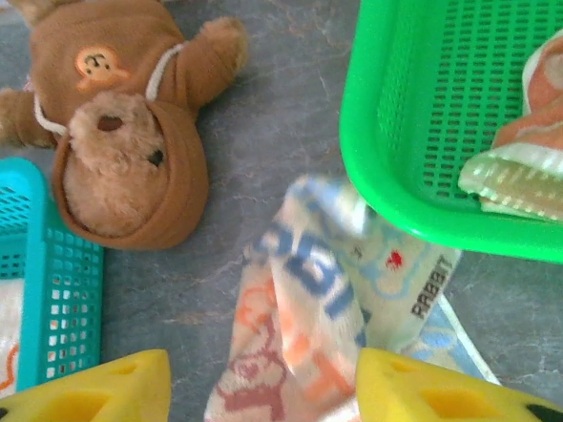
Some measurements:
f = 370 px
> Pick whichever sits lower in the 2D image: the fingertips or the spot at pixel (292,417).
The spot at pixel (292,417) is lower in the 2D image.
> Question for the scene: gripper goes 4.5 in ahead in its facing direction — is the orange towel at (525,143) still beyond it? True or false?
true
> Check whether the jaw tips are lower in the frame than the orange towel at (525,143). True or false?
True.
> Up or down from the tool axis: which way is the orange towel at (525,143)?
Go up.
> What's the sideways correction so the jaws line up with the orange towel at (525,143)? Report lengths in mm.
Close to 151 mm right.
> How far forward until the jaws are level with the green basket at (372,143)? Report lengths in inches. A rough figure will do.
Approx. 5 in.
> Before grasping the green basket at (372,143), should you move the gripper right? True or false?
true
